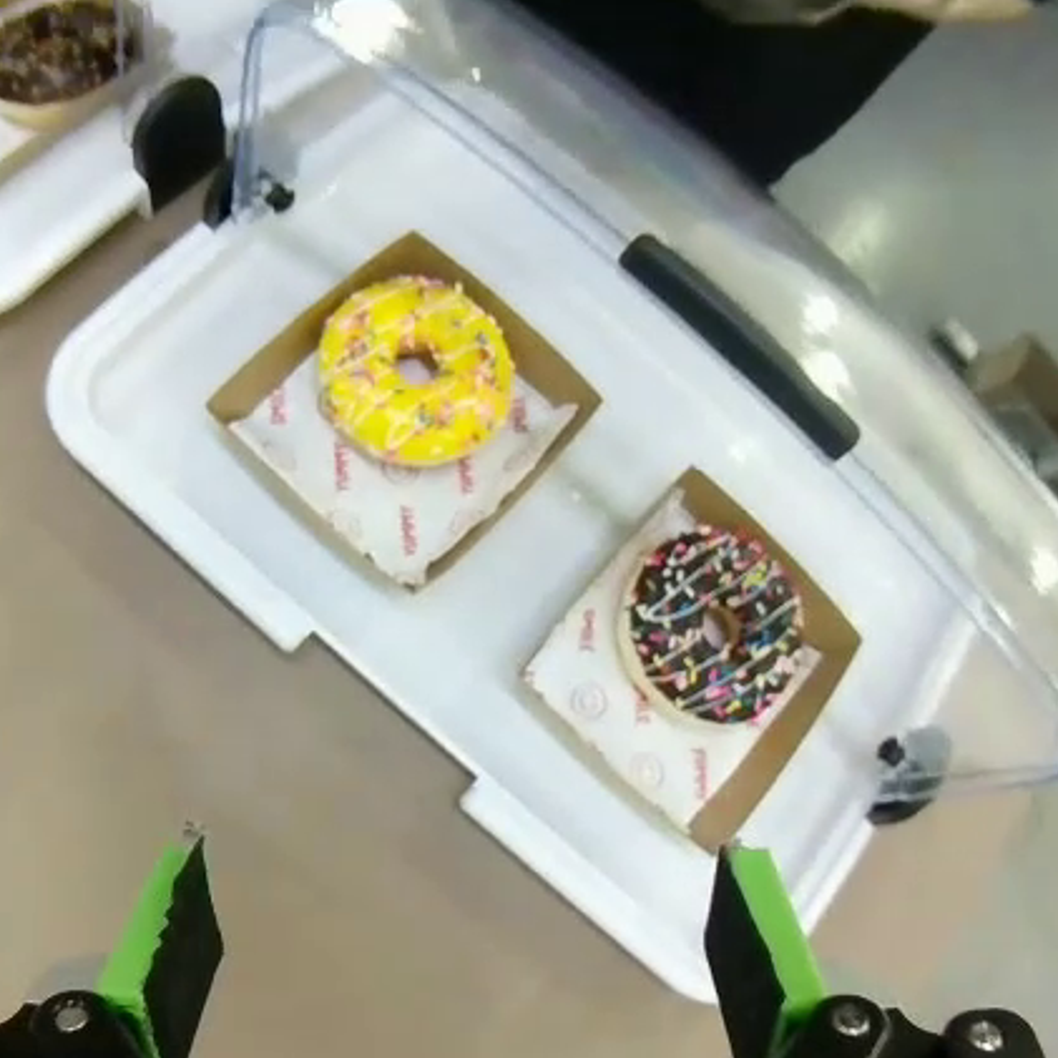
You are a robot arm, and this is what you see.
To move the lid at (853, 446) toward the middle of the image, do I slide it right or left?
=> Left.
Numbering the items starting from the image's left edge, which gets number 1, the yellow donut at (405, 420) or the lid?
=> The yellow donut.
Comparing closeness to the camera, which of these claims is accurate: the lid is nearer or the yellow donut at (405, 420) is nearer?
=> The lid is nearer.
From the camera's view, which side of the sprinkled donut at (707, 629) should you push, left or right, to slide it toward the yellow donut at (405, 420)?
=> Right.
